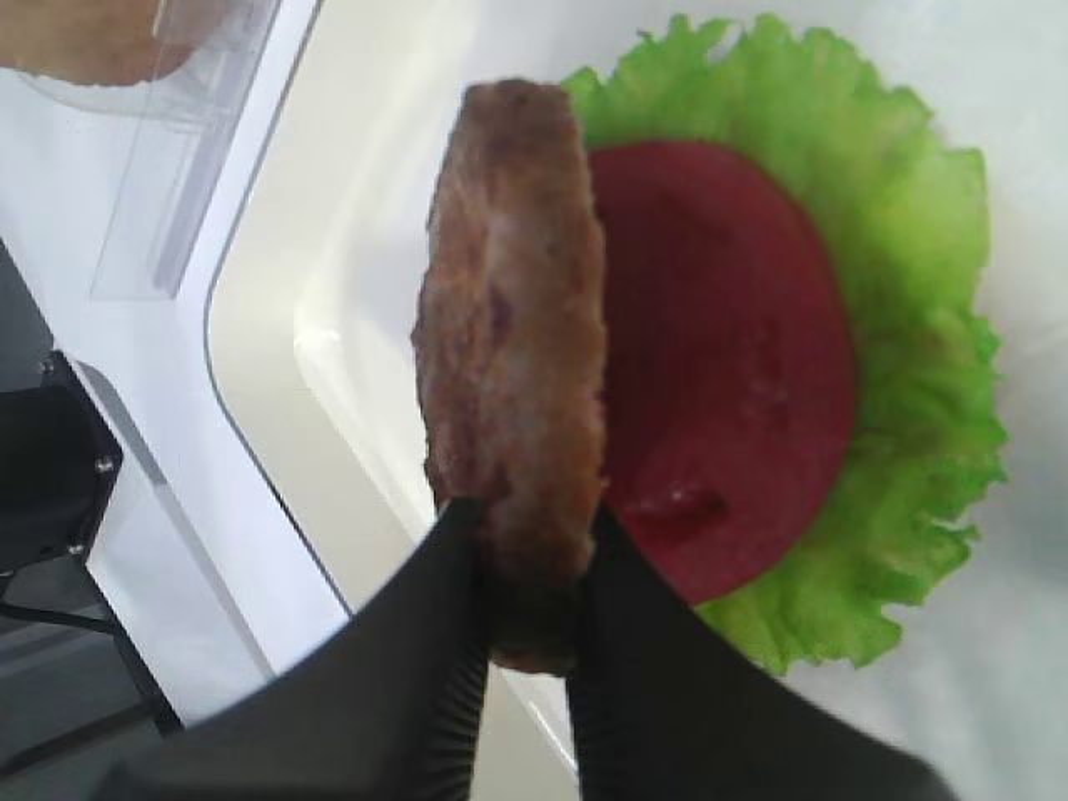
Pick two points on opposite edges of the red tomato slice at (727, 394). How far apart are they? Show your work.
Physical size ≈ 7.6 cm
Endpoints: (718, 145), (735, 590)
Size in the image = sqrt((735 - 718)^2 + (590 - 145)^2) = 445 px
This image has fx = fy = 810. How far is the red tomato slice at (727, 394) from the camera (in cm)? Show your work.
Distance from the camera = focal length * physical size / size in the image = 810 * 7.6 / 445 = 13.8 cm
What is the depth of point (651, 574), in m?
0.094
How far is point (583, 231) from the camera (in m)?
0.093
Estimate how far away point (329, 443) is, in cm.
25.1
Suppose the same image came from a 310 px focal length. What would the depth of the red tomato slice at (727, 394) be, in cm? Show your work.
Distance from the camera = focal length * physical size / size in the image = 310 * 7.6 / 445 = 5.3 cm
